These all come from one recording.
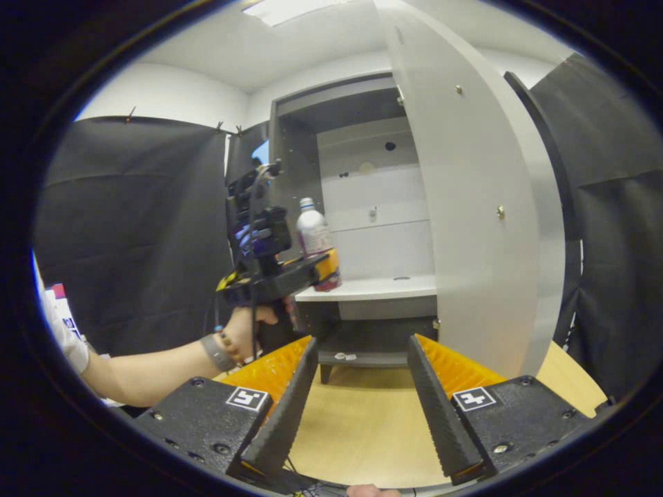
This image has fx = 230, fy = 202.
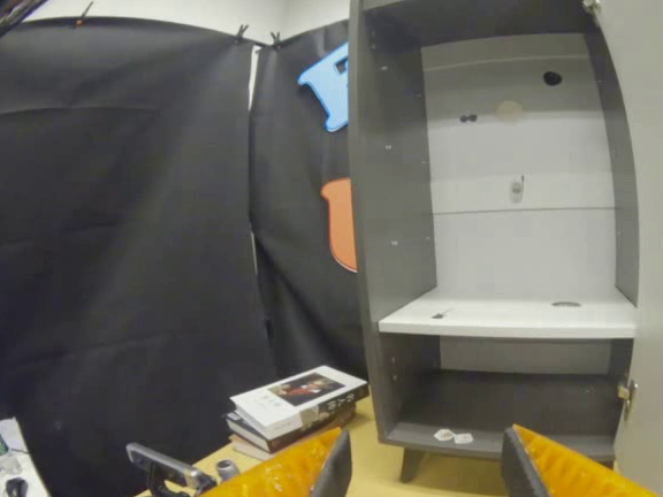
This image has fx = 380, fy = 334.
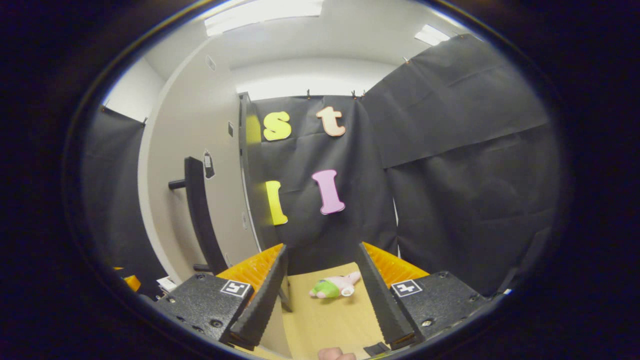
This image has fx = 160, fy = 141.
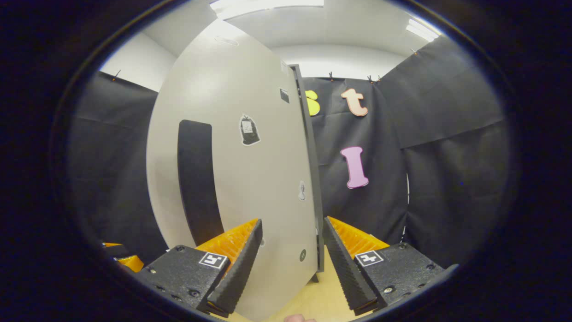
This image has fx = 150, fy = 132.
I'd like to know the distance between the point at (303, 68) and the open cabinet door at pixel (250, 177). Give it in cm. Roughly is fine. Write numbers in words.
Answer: One hundred thirty-four centimetres
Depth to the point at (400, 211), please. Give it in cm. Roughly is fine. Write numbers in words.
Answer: Eighty-three centimetres
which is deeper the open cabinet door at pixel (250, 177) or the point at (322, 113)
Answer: The point at (322, 113)
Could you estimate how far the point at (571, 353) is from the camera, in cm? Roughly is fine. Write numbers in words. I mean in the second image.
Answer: Fifty-eight centimetres
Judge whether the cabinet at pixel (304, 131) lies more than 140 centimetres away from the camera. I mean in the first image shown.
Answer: No
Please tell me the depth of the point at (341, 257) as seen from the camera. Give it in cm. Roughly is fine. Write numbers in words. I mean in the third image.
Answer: One hundred centimetres
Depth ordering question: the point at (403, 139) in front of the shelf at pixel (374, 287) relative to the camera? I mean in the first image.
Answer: No
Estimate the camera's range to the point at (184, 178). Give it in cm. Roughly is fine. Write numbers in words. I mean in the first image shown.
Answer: One hundred centimetres
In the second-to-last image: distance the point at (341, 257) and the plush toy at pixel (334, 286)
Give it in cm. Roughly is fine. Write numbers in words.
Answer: Forty-five centimetres
